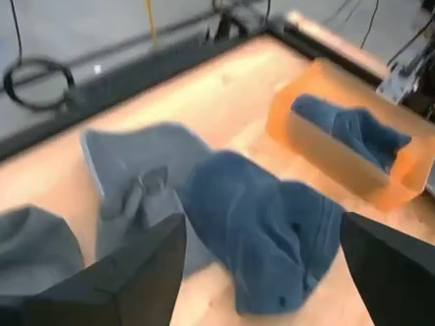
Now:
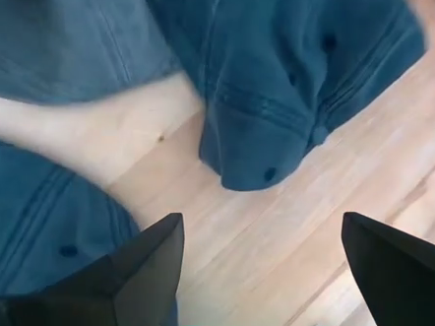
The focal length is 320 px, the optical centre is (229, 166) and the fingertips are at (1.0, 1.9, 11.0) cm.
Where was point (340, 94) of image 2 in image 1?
[313, 253]
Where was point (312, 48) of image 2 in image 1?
[285, 230]
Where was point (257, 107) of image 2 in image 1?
[262, 259]
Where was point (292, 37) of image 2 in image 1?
[272, 225]
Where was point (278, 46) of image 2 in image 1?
[266, 231]
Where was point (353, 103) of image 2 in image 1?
[324, 257]
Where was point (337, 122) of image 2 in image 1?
[319, 272]
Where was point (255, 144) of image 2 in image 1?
[267, 282]
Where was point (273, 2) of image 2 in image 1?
[256, 211]
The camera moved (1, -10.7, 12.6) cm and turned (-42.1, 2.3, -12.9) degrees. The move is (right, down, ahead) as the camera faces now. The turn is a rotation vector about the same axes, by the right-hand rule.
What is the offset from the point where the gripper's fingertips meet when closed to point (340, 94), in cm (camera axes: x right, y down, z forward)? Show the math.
Same point in image 1: (313, 253)
Lens distortion: small
With the camera's turn undone = (313, 253) rotated by (42.1, -2.3, 12.9) degrees = (309, 24)
Disparity in y = 24 - 94 = -70 px
Pixels from centre = 24 - 166 = -142 px
Depth = (focal length * move down - pixels from centre * move ahead) / disparity = (320 * (-10.7) - (-142) * 12.6) / (-70) = (-3424 - (-1789.2)) / (-70) = -1634.8 / (-70) = 23.4 cm
Right of the camera = (x - centre x) * depth / focal length = (340 - 229) * 23.4 / 320 = 8.1 cm
Down from the camera = (y - centre y) * depth / focal length = (94 - 166) * 23.4 / 320 = -5.3 cm
Offset = (right, down, depth) - fingertips = (8.1, -5.3, 23.4) - (1.0, 1.9, 11.0) = (7.1, -7.2, 12.4) cm
Between the fingers? no
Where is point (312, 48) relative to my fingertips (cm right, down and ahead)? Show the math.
Same point in image 1: (285, 230)
Lens distortion: small
With the camera's turn undone = (285, 230) rotated by (42.1, -2.3, 12.9) degrees = (290, -10)
Disparity in y = -10 - 48 = -58 px
Pixels from centre = -10 - 166 = -176 px
Depth = (focal length * move down - pixels from centre * move ahead) / disparity = (320 * (-10.7) - (-176) * 12.6) / (-58) = (-3424 - (-2217.6)) / (-58) = -1206.4 / (-58) = 20.8 cm
Right of the camera = (x - centre x) * depth / focal length = (312 - 229) * 20.8 / 320 = 5.4 cm
Down from the camera = (y - centre y) * depth / focal length = (48 - 166) * 20.8 / 320 = -7.7 cm
Offset = (right, down, depth) - fingertips = (5.4, -7.7, 20.8) - (1.0, 1.9, 11.0) = (4.4, -9.6, 9.8) cm
Between the fingers? no
